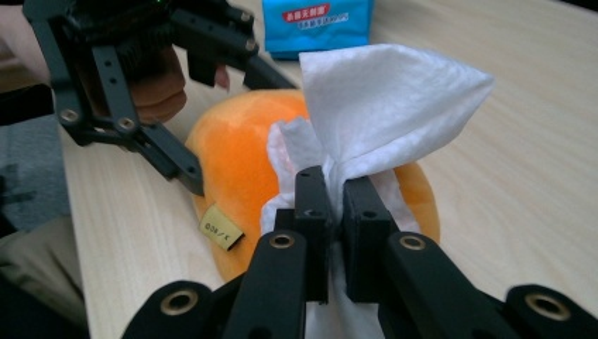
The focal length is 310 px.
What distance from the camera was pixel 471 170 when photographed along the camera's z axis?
0.238m

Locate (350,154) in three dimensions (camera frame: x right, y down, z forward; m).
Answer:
(0.016, -0.005, 0.098)

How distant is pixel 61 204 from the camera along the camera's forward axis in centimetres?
108.0

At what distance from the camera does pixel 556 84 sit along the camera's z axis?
0.973ft

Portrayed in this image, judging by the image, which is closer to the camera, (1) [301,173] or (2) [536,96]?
(1) [301,173]

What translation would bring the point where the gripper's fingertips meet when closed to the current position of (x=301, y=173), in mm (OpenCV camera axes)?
(-8, -5, -16)

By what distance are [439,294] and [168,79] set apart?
20.6 cm

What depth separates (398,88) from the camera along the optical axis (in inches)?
3.64

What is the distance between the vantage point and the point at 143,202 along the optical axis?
238 millimetres

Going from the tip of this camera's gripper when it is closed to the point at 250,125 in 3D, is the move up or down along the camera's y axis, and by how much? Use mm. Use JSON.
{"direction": "up", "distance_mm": 23}

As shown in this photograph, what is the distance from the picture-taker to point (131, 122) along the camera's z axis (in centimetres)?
14.1

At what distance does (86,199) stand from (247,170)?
203mm

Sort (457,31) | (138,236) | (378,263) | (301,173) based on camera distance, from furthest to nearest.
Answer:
1. (457,31)
2. (138,236)
3. (301,173)
4. (378,263)

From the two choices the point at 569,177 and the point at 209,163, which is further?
the point at 569,177

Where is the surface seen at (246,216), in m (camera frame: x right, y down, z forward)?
(-0.019, 0.017, 0.113)

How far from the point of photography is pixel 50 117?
54.70 inches

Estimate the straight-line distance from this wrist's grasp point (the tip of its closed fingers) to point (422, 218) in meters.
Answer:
0.045

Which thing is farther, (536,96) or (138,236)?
(536,96)

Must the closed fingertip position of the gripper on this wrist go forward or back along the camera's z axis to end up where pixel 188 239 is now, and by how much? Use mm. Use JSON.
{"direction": "forward", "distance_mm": 104}

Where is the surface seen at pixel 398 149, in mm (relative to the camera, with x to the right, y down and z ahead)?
(30, -6, 93)

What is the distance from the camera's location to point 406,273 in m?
0.058

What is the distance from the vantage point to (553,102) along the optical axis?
0.917 ft

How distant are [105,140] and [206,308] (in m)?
0.129

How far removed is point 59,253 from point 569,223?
1.433ft

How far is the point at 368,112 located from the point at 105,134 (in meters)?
0.124

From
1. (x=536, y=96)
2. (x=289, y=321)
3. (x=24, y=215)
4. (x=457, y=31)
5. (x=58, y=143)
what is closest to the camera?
(x=289, y=321)
